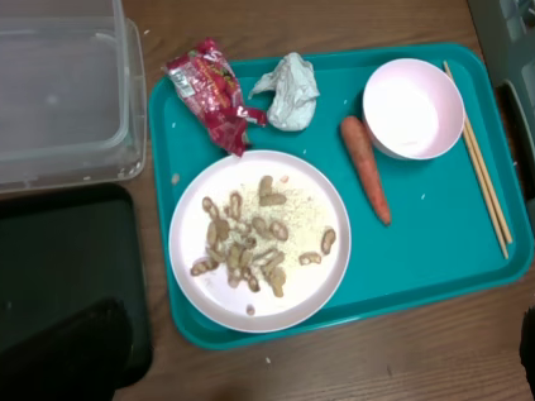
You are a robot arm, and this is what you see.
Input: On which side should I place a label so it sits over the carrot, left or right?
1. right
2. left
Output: 1
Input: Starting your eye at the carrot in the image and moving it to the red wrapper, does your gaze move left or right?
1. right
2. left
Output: 2
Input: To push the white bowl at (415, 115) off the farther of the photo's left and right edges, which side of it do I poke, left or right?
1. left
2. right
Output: 2
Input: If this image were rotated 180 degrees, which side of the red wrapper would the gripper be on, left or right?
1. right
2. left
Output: 2
